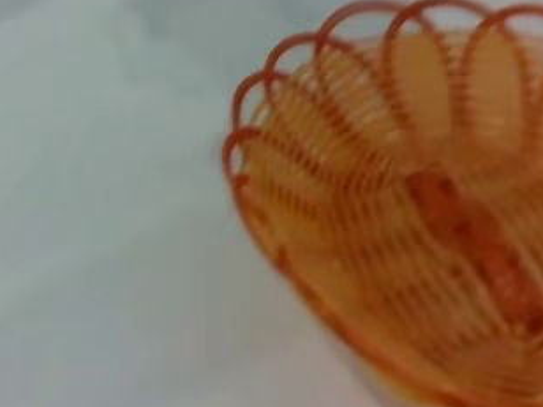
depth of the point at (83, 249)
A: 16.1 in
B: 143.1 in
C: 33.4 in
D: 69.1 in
A
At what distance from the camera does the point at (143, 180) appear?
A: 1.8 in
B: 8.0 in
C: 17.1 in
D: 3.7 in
C
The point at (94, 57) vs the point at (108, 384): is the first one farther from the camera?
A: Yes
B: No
A
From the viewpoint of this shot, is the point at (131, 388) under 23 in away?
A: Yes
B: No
A
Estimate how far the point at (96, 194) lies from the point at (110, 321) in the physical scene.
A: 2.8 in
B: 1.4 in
A
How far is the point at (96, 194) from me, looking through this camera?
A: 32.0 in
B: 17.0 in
B
